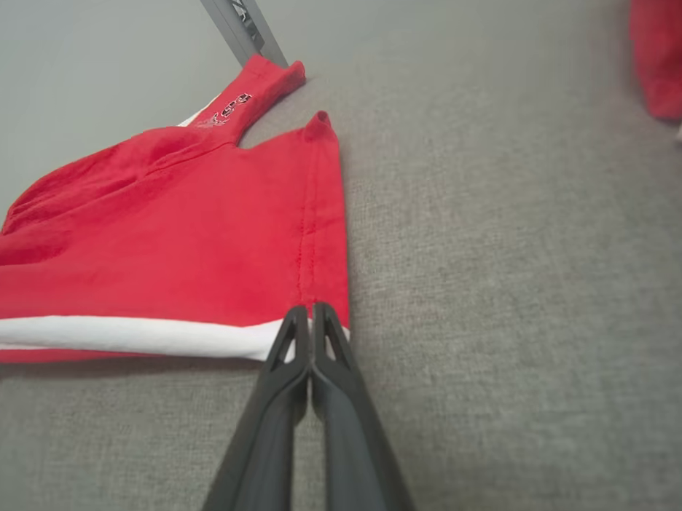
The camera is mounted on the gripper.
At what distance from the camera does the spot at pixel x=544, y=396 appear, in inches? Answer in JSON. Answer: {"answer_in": 3.6}
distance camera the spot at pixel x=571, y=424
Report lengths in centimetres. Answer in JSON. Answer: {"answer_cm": 8.7}
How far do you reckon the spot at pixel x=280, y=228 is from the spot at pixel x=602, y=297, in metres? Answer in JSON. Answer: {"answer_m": 0.119}
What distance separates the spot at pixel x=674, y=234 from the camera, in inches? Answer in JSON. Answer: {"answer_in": 4.2}
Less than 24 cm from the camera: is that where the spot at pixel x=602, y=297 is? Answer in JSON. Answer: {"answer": true}
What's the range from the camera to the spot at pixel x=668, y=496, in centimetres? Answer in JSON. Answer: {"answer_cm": 7.3}
